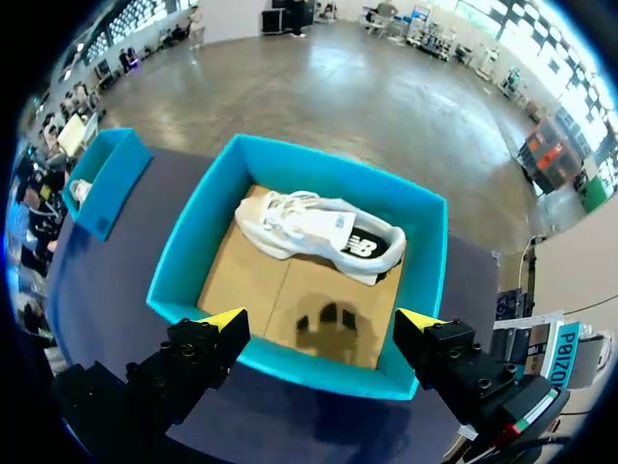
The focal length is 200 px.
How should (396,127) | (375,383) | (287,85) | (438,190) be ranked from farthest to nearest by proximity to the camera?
(287,85)
(396,127)
(438,190)
(375,383)

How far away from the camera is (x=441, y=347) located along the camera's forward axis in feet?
0.214

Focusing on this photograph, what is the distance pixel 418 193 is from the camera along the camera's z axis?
291 mm

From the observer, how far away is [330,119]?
1668 millimetres

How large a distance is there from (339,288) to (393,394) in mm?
208

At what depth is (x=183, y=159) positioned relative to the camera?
0.444 meters

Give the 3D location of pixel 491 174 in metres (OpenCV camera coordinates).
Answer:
(2.011, -0.755, 1.722)

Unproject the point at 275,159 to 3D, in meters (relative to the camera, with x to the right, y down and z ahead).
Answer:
(-0.081, -0.135, 0.325)

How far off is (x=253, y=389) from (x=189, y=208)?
1.068 ft

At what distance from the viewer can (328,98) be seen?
1817 millimetres

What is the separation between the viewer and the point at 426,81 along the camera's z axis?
2443 mm

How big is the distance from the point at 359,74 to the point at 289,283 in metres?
3.046

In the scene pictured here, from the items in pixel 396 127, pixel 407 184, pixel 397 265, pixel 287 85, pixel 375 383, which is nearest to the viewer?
pixel 375 383

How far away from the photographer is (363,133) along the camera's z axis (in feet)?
5.356

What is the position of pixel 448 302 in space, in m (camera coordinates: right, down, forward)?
(0.274, 0.140, 0.366)

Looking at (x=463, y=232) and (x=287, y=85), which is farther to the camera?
(x=287, y=85)

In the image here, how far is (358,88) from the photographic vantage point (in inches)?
77.77

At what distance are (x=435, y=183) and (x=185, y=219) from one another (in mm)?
1776

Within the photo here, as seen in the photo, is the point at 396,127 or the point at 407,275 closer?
the point at 407,275

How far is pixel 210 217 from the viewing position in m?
0.305

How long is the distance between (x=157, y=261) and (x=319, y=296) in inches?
14.39

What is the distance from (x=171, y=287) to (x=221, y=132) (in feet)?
5.889

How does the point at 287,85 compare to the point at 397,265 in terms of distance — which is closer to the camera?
the point at 397,265
